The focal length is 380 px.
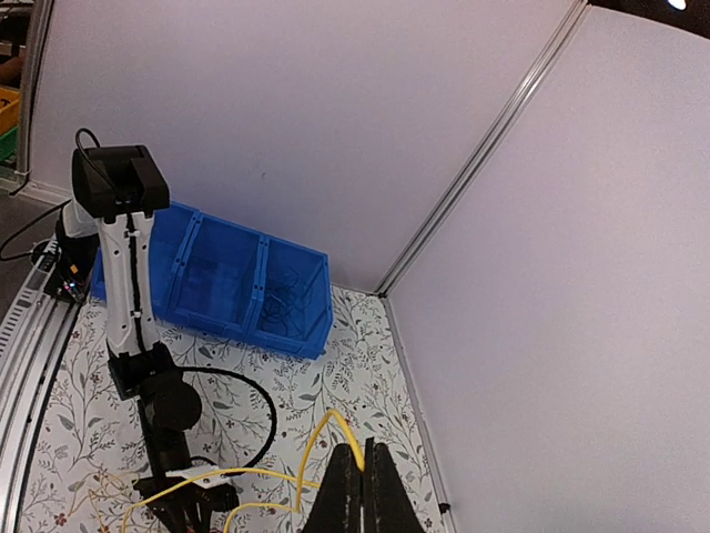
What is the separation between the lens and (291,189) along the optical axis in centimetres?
85.2

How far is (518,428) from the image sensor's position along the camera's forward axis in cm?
57.3

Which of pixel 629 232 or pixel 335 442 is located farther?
pixel 335 442

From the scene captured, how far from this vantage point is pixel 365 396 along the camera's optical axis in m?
0.76

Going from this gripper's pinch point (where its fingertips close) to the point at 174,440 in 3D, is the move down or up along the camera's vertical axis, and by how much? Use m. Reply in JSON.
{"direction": "down", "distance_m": 0.166}

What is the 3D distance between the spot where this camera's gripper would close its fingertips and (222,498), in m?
0.35

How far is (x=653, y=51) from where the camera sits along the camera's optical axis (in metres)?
0.46

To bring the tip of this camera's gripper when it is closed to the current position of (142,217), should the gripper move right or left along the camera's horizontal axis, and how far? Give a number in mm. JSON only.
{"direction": "left", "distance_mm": 229}

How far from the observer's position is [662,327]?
401mm

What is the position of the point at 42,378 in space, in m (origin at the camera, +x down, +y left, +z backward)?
(0.179, 0.495, -0.434)

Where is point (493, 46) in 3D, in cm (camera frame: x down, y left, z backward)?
(-46.5, -29.2, -68.1)

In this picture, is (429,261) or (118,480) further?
(429,261)

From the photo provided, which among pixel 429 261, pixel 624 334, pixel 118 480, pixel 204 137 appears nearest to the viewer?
pixel 118 480

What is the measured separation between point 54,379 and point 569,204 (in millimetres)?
920

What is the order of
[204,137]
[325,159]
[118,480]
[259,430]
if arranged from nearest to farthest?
[118,480] → [259,430] → [204,137] → [325,159]

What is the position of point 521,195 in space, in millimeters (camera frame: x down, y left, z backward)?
(-139, -338, -717)

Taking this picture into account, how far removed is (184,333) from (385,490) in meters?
0.67

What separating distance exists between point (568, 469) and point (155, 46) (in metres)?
1.03

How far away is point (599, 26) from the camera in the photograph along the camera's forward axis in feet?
1.89

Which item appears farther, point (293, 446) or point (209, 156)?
point (209, 156)

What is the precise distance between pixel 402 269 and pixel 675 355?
74.0 cm

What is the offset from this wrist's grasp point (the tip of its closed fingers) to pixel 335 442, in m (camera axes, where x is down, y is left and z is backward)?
(0.273, 0.040, -0.546)

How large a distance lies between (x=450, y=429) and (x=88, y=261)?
0.80 m

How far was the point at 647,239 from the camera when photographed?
45.2 cm

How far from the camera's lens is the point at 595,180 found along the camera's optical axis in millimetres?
560

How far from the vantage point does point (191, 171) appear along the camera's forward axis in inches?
30.54

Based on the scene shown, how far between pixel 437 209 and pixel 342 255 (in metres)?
0.28
